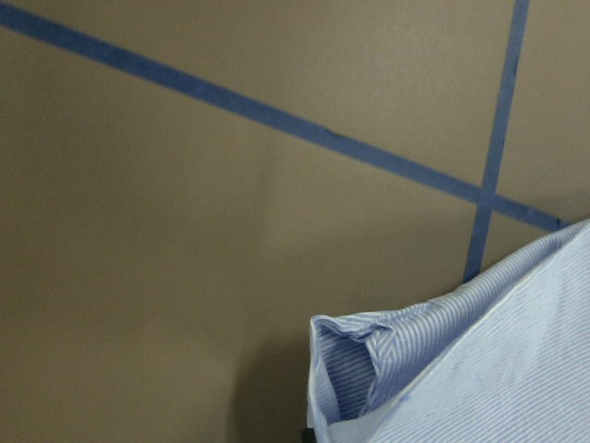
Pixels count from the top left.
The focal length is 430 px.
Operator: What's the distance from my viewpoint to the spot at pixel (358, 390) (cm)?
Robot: 19.0
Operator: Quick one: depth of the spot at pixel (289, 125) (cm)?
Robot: 21.3
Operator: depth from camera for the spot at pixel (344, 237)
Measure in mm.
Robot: 216
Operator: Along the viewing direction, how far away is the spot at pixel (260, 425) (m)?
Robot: 0.196
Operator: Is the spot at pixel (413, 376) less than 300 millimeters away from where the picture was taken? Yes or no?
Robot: Yes.
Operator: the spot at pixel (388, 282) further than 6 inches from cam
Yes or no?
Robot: Yes.
